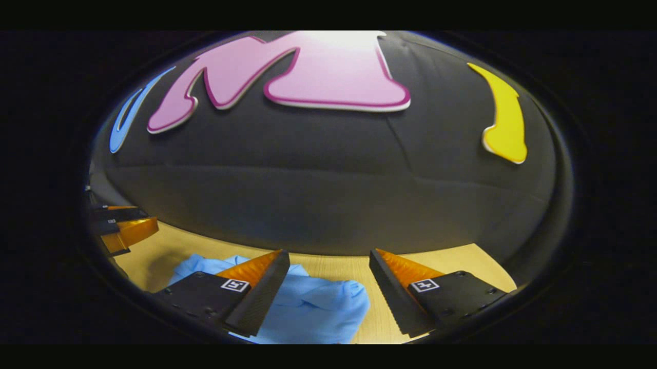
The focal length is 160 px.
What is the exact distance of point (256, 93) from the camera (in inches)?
4.14

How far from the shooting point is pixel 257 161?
158mm

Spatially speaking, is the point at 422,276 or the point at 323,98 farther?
the point at 323,98

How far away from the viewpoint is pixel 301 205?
20.8cm

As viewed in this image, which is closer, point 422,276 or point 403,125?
point 422,276

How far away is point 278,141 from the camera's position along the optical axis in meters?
0.145

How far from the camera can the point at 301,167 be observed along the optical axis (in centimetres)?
16.6

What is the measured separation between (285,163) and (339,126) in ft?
0.238

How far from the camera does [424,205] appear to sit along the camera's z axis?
0.206 meters

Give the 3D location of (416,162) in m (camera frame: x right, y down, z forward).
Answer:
(0.105, -0.046, 0.159)

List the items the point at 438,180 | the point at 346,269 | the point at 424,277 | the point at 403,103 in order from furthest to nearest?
the point at 346,269, the point at 438,180, the point at 403,103, the point at 424,277

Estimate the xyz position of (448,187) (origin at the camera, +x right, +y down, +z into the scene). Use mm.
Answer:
(181, -16, 179)

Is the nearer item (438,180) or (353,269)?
(438,180)

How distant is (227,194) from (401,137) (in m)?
0.245

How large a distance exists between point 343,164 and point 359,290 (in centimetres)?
24.9

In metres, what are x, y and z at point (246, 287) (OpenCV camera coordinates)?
(-0.049, 0.061, 0.065)

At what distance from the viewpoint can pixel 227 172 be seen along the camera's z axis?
16.6cm

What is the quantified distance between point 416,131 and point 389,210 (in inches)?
5.20

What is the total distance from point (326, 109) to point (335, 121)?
17mm

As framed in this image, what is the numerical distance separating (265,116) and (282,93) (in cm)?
3.3

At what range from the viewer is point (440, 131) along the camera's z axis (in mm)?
131

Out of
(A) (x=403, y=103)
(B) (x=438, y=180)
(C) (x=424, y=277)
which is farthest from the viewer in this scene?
(B) (x=438, y=180)

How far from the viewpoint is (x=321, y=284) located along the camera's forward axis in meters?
0.251
